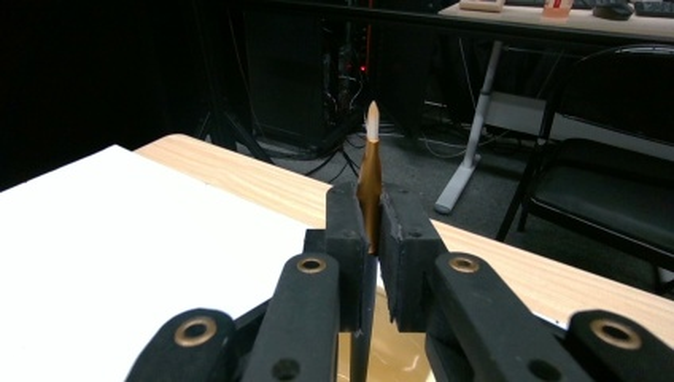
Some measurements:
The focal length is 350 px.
Query: Is the upright pencil at (369, 169) or the spot at pixel (88, 121) the nearer one?
Result: upright pencil at (369, 169)
Query: Which has more distance from the camera: the spot at pixel (573, 126) or the spot at pixel (654, 80)?
Result: spot at pixel (573, 126)
Query: From the camera's viewpoint, is the spot at pixel (40, 50) closer in than the spot at pixel (221, 81)? Write 1 for yes and 0 for no.
Result: 1
Query: Please tell me whether the spot at pixel (461, 24) or the spot at pixel (120, 129) is farther from the camera.
Result: spot at pixel (120, 129)
Query: How far do you reckon the spot at pixel (573, 126) is from the upright pencil at (369, 169), in cm? Number only.
Result: 150.6
Query: Tell me how far it is between the spot at pixel (221, 81) and the spot at pixel (461, 24). Give it in cm. Number only.
Result: 98.1
